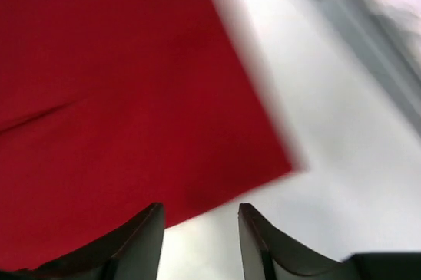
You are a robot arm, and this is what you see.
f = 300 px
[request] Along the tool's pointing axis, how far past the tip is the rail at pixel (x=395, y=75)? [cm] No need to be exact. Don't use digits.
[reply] eight centimetres
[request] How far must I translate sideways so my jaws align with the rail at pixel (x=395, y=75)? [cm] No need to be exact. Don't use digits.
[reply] right twelve centimetres
